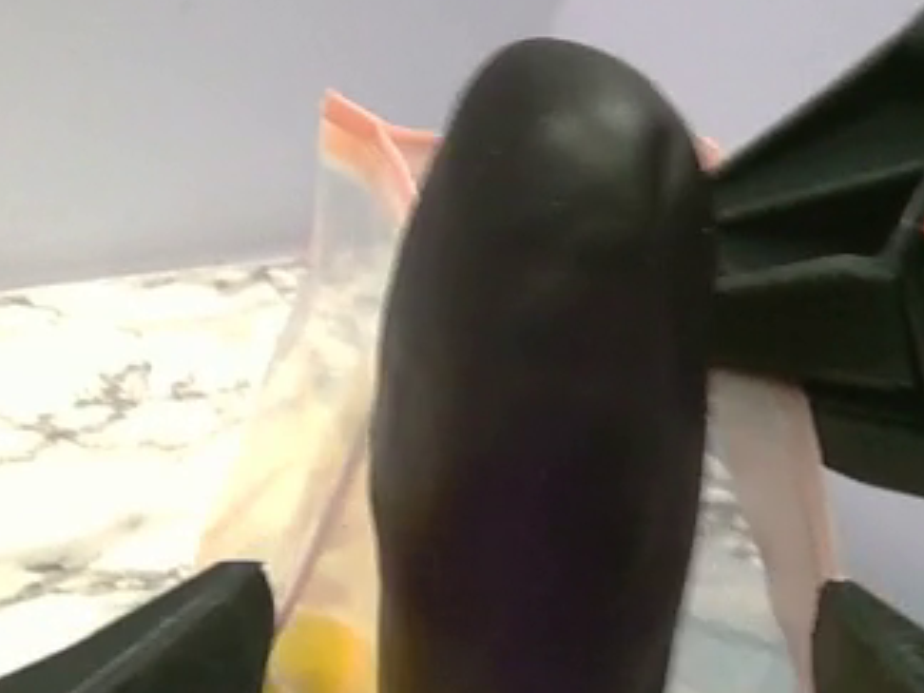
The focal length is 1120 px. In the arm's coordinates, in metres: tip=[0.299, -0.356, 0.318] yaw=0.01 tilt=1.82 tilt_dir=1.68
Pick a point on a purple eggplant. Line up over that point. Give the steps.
Purple eggplant: at (543, 406)
Going straight down, the gripper lands: below the image
Offset right in the image ≈ -0.013 m
Offset up in the image ≈ -0.025 m (measured parallel to the ground, though from here the point appears above the landing spot)
Image right, in the arm's axes = (cos(yaw), sin(yaw)) = (cos(0.01), sin(0.01)) = (1.000, 0.010)
Image up, in the arm's axes = (-sin(yaw), cos(yaw)) = (-0.010, 1.000)
Move = offset right · image right + offset up · image up = -0.013 · (1.000, 0.010) + (-0.025) · (-0.010, 1.000) = (-0.013, -0.025) m
New position = tip + move = (0.299, -0.356) + (-0.013, -0.025) = (0.286, -0.381) m
Distance to move = √((-0.013)² + (-0.025)²) = 0.028 m
Lined up already (within 0.02 m)? 0.028 ≥ 0.02, so no
